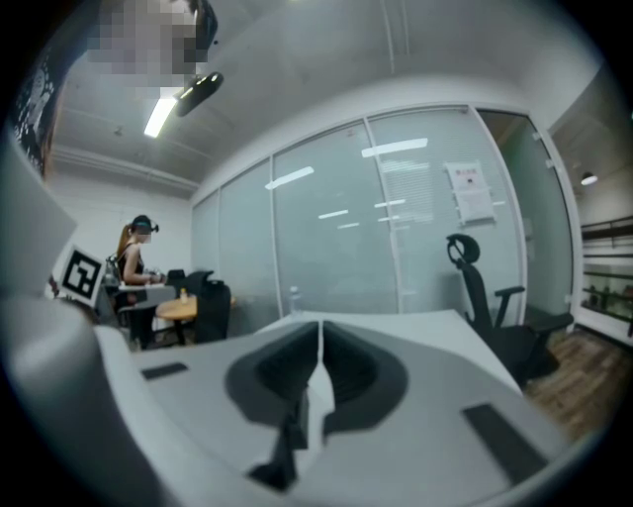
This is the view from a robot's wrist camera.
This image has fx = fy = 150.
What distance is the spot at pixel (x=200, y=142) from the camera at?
2031 millimetres

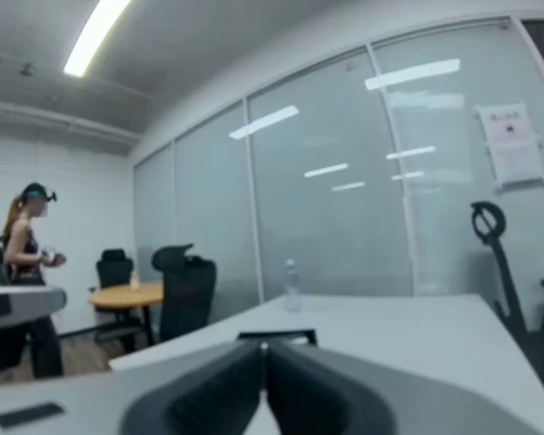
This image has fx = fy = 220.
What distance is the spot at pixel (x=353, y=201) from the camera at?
1371 millimetres

